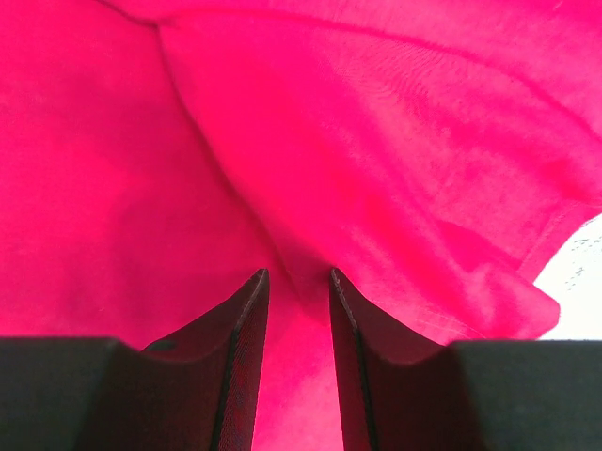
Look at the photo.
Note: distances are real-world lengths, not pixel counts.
> Length of the straight line joining pixel (272, 42) and pixel (405, 300)? No need to be exact.
12 centimetres or so.
> Length of the straight line joining pixel (366, 21) and pixel (67, 154)? No need to be exact.
11 centimetres or so.
> Length of the straight line joining pixel (369, 241) and pixel (283, 352)? No need to be exact.
7 centimetres or so.
> Less than 40 centimetres from the camera: is that where pixel (405, 300) is? Write 1 for yes and 0 for no.
1
